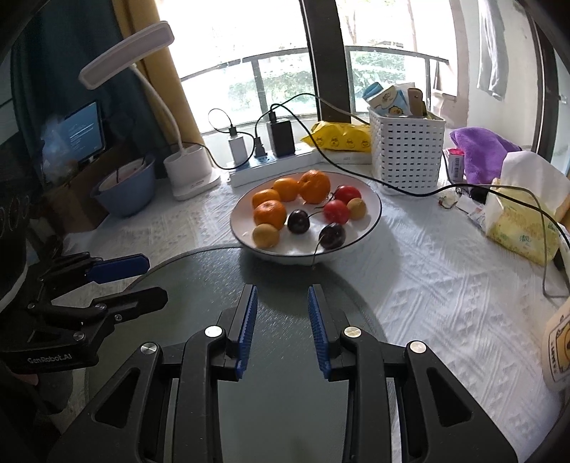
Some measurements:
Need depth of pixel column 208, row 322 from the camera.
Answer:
I'd say 18.2 cm.
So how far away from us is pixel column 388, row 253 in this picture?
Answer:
Depth: 21.0 cm.
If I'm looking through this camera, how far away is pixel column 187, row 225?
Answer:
Somewhere near 31.6 cm.
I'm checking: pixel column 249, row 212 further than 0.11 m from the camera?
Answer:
yep
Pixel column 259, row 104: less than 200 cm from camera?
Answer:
yep
